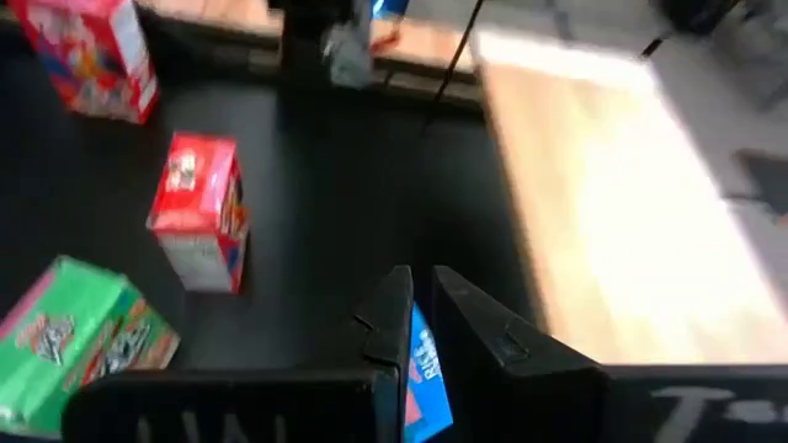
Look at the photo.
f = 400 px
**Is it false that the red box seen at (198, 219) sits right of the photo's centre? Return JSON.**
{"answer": "yes"}

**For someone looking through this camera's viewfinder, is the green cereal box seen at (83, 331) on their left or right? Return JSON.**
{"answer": "left"}

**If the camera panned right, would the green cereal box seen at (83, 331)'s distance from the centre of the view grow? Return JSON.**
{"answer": "yes"}

